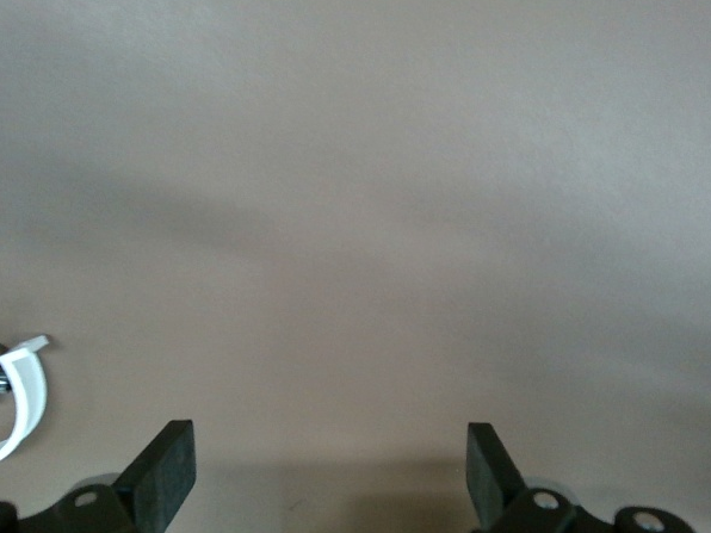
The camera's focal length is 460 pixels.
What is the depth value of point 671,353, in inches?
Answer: 15.8 in
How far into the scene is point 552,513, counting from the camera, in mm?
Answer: 99 mm
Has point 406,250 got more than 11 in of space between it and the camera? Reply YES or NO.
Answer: YES
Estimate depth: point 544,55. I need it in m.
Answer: 0.321 m
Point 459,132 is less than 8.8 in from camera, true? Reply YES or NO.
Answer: NO
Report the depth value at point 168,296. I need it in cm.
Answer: 37.2 cm
